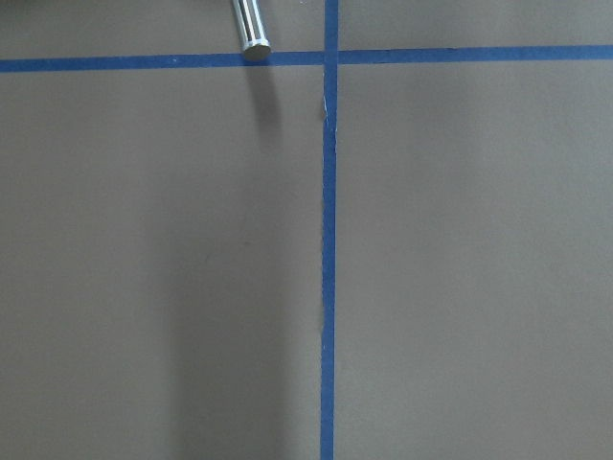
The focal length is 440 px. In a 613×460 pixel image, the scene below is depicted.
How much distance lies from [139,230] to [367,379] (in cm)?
20.7

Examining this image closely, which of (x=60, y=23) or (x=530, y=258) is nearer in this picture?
(x=530, y=258)

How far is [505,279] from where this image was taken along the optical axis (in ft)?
1.055

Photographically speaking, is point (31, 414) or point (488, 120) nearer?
point (488, 120)

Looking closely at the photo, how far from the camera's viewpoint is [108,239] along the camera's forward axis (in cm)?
34.4

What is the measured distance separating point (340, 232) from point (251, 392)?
0.457ft

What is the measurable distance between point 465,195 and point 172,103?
23.0 cm

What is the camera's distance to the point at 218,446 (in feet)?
1.113

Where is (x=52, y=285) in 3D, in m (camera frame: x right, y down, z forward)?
(-0.201, 0.044, 0.348)

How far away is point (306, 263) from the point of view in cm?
33.2

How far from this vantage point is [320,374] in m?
0.333

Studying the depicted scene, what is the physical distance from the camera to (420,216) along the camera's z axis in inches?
12.82

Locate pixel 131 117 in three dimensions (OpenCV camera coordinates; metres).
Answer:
(-0.135, -0.086, 0.341)

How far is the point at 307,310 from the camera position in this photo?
0.333 m

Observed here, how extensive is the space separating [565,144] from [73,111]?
1.212 ft

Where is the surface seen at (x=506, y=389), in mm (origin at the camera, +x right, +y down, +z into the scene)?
(145, 117, 322)

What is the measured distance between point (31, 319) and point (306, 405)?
0.227 metres

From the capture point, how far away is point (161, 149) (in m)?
0.339

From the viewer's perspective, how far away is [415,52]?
32.4cm

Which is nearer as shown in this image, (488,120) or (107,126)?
(488,120)

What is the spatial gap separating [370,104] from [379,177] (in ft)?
0.178
